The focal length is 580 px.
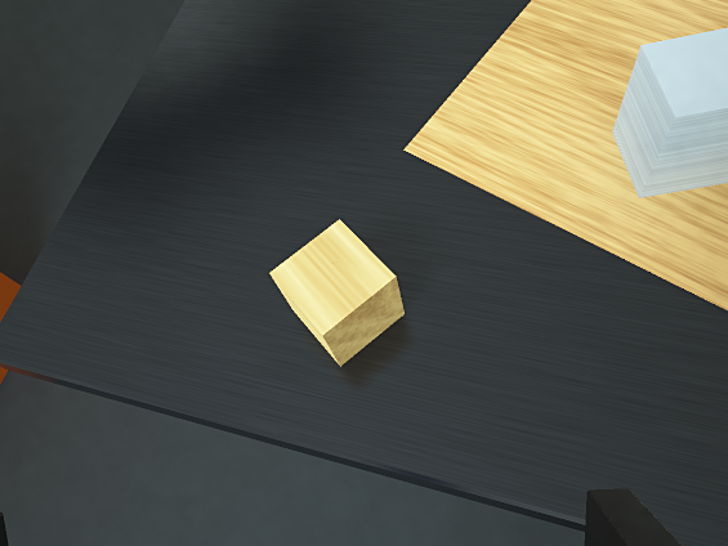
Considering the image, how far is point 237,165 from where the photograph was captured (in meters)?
0.38

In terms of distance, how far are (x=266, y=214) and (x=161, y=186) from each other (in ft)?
0.26

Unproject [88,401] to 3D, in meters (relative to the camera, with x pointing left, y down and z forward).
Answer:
(0.630, 0.293, 1.321)

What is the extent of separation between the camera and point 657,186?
315 mm

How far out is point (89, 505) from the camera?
3.968ft

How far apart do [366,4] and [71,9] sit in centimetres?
202.2

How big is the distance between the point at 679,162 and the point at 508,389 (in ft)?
0.47

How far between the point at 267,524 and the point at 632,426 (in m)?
1.02

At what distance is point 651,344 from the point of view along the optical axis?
286mm

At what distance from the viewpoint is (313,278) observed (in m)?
0.28

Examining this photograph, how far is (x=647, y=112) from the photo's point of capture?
295mm

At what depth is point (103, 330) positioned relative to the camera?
13.26 inches

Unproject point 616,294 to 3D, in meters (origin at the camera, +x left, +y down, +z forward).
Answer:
(-0.129, 0.011, 0.300)

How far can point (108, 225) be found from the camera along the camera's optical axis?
37.2 centimetres

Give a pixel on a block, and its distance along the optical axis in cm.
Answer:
(340, 291), 27.5 cm
